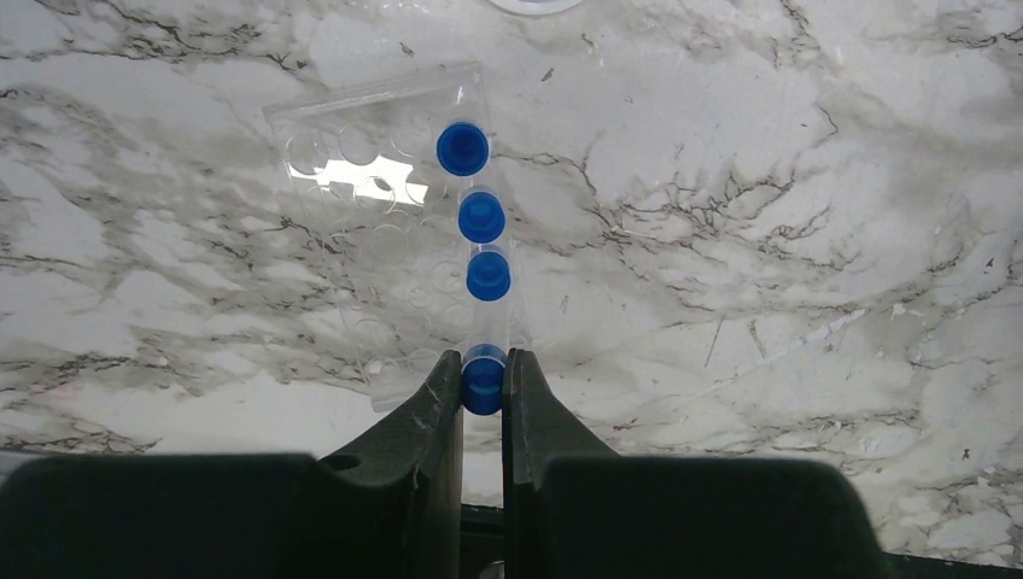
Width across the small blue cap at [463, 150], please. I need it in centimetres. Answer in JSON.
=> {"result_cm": 1.4}
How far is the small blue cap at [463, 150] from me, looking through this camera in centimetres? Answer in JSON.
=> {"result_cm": 13.7}
